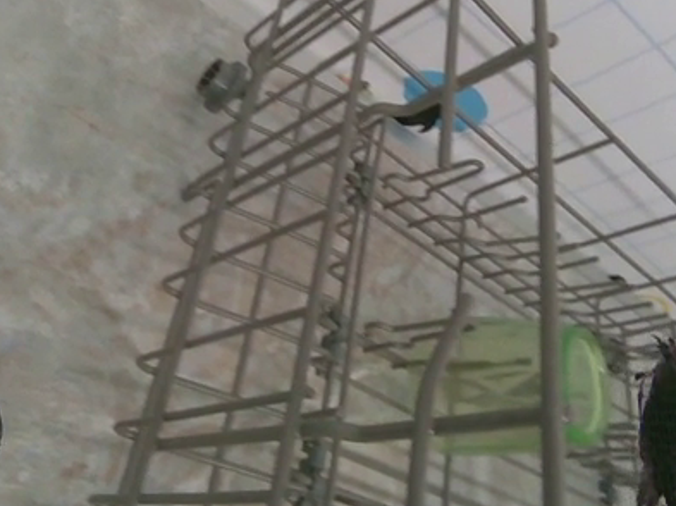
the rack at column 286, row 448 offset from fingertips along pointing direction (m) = 0.063
